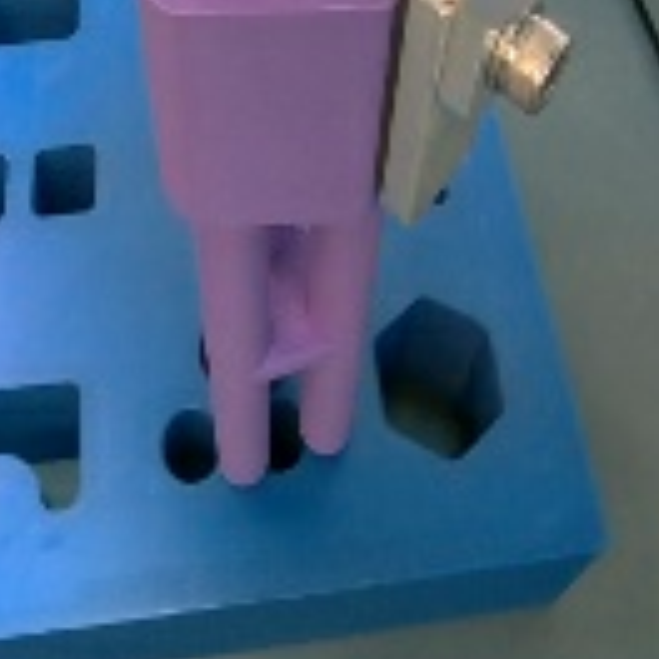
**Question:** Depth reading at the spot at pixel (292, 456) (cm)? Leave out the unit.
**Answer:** 26.9

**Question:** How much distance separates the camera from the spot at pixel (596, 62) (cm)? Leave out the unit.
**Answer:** 38.0

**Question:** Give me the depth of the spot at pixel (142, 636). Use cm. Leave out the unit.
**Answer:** 23.5

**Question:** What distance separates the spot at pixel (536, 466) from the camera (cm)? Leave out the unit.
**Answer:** 24.9

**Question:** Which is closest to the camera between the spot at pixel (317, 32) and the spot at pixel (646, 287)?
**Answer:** spot at pixel (317, 32)

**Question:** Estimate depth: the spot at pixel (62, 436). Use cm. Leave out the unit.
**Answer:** 26.8

